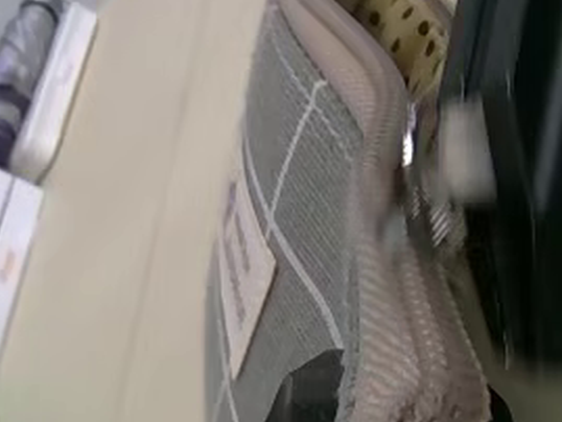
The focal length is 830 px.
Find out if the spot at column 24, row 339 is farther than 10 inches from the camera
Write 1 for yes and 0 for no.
1
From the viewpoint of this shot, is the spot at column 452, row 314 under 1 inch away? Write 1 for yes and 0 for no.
0
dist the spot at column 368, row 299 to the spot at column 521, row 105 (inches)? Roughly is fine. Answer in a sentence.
The distance is about 1 inch.
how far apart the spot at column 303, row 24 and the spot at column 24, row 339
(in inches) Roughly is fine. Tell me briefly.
~17 inches
